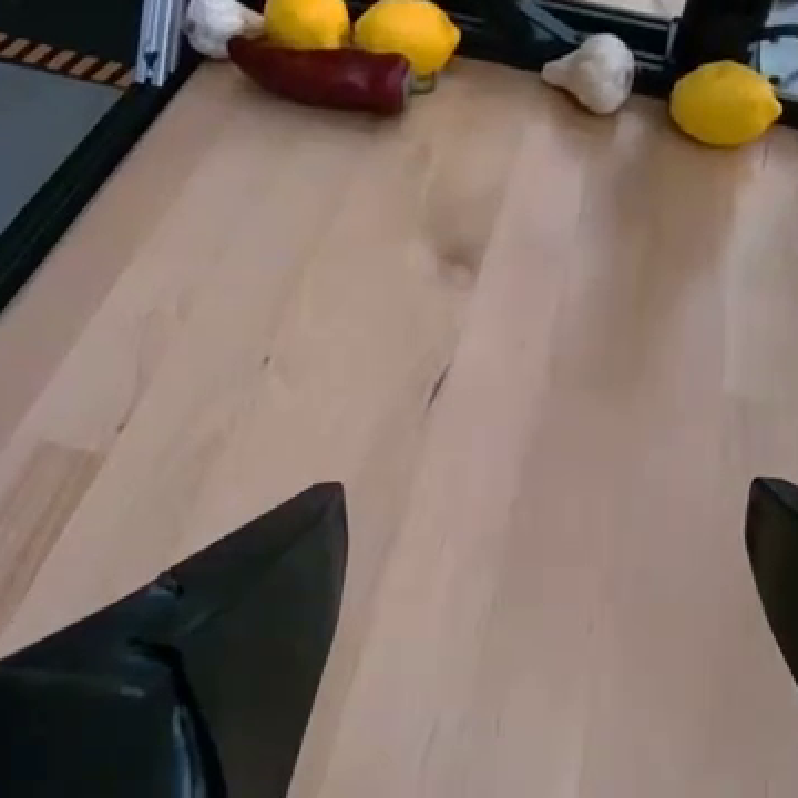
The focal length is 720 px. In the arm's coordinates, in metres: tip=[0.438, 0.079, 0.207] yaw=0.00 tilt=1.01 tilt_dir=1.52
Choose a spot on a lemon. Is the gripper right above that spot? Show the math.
Lemon: at (725, 109)
Spot straight below the gripper: (456, 770)
Gap right in the picture ~ 0.168 m
Gap up in the picture ~ 0.384 m
Picture right, in the arm's axes = (cos(yaw), sin(yaw)) = (cos(0.00), sin(0.00)) = (1.000, 0.000)
Picture up, in the arm's axes = (-sin(yaw), cos(yaw)) = (0.000, 1.000)
Move = gap right * picture right + gap up * picture up = 0.168 * (1.000, 0.000) + 0.384 * (0.000, 1.000) = (0.168, 0.384) m
New position = tip + move = (0.438, 0.079) + (0.168, 0.384) = (0.606, 0.463) m
Distance to move = sqrt(0.168**2 + 0.384**2) = 0.419 m
Lined up (within 0.02 m)? 0.419 >= 0.02, so no
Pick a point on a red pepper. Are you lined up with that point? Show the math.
Red pepper: at (331, 78)
Spot straight below the gripper: (456, 770)
Gap right in the picture ~ -0.091 m
Gap up in the picture ~ 0.399 m
Picture right, in the arm's axes = (cos(yaw), sin(yaw)) = (cos(0.00), sin(0.00)) = (1.000, 0.000)
Picture up, in the arm's axes = (-sin(yaw), cos(yaw)) = (0.000, 1.000)
Move = gap right * picture right + gap up * picture up = -0.091 * (1.000, 0.000) + 0.399 * (0.000, 1.000) = (-0.091, 0.399) m
New position = tip + move = (0.438, 0.079) + (-0.091, 0.399) = (0.347, 0.478) m
Distance to move = sqrt((-0.091)**2 + 0.399**2) = 0.409 m
Lined up (within 0.02 m)? 0.409 >= 0.02, so no
